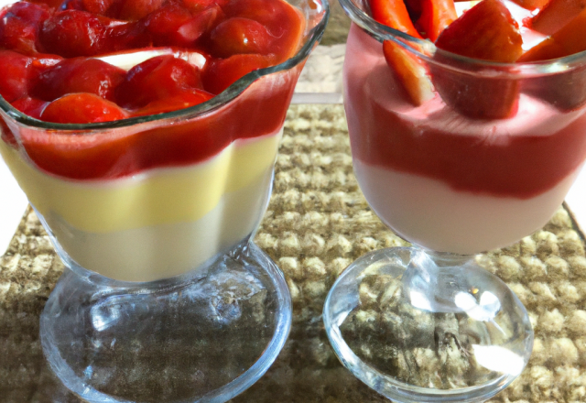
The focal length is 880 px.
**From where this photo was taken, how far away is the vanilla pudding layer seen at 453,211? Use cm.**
27 centimeters

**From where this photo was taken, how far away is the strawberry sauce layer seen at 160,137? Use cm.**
24 centimeters

